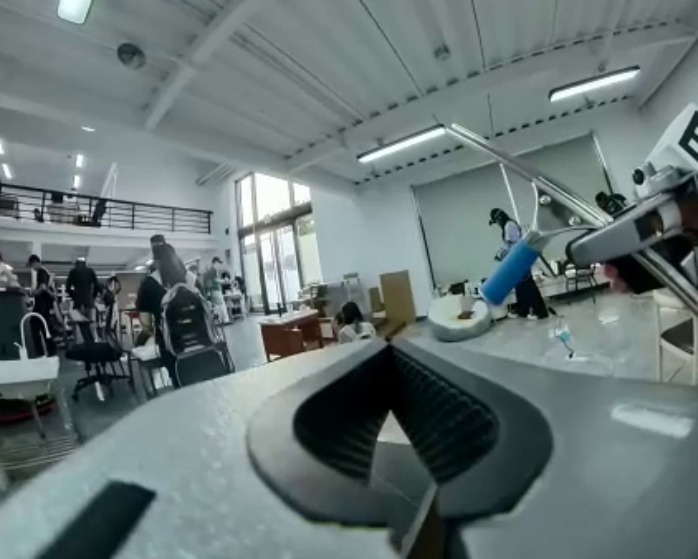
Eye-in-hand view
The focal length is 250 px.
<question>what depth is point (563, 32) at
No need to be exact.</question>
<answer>About 1.1 m.</answer>
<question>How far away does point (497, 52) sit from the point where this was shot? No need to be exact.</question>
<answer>Around 1.5 m.</answer>
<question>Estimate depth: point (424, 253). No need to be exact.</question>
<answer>Estimated at 4.6 m.</answer>
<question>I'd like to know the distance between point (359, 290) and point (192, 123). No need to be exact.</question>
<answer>About 3.9 m.</answer>
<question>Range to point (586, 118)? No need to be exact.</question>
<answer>Depth: 2.5 m.</answer>
